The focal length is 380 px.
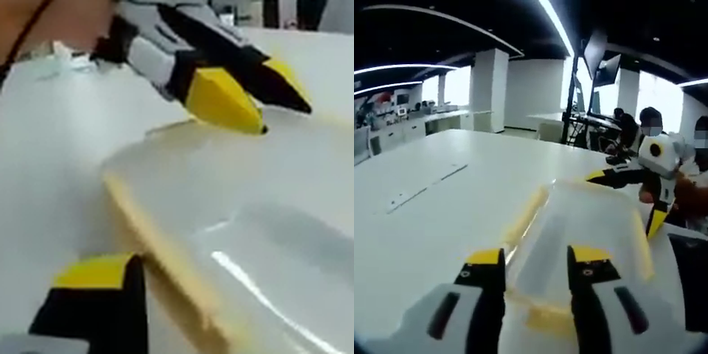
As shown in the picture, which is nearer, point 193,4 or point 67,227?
point 193,4

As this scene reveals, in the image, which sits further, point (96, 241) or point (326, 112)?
point (326, 112)

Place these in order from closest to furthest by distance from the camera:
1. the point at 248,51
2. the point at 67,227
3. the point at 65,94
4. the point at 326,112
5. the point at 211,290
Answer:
the point at 211,290 < the point at 248,51 < the point at 67,227 < the point at 326,112 < the point at 65,94

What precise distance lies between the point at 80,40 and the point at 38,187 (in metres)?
0.176

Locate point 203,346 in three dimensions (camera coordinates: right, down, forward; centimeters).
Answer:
(0.3, 4.9, 10.3)

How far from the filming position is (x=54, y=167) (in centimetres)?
43.4

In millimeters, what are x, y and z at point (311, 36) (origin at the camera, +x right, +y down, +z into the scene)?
(455, -489, 1194)

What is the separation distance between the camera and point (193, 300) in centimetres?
10.2

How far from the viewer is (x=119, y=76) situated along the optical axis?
919 mm

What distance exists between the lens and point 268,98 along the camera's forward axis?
10.00 inches

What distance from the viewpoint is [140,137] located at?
487 mm

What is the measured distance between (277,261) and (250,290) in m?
0.027

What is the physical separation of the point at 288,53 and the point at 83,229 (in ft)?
2.701

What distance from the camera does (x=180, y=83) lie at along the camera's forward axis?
211 millimetres

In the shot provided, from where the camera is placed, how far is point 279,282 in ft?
0.677

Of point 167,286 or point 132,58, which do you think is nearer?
point 167,286

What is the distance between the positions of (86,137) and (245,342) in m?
0.459

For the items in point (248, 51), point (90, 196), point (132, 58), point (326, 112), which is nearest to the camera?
point (132, 58)

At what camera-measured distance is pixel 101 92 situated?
2.534 ft

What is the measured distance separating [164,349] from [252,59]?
194 millimetres

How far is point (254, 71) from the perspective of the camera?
25.3 centimetres

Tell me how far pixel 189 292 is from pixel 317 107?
0.454 metres

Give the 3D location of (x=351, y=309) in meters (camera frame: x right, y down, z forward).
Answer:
(0.083, 0.072, 0.175)
